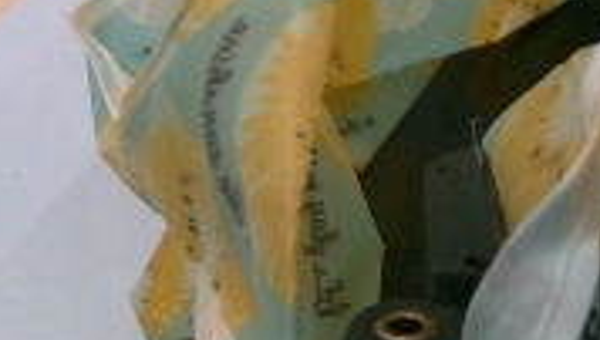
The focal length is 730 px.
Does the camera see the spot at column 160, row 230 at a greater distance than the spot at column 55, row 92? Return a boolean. false
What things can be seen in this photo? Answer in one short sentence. There is patterned material with yellow shapes and dark writing, a dark upright block-like part, a round dark part with a metallic ring, and a pale surface.
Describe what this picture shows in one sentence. A crumpled, blue-green sheet of thin material printed with yellow fruit-like shapes and dark cursive writing hangs beside some dark parts, with a pale surface on the left.
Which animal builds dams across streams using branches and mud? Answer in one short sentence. Beavers build dams from branches and mud.
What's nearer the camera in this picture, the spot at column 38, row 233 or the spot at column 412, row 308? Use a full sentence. From the camera's viewpoint, the closer of the spot at column 38, row 233 and the spot at column 412, row 308 is the spot at column 412, row 308.
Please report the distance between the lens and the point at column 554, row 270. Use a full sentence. The camera's distance to the point at column 554, row 270 comes out to 7.0 centimetres.
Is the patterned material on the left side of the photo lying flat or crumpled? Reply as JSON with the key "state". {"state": "crumpled"}
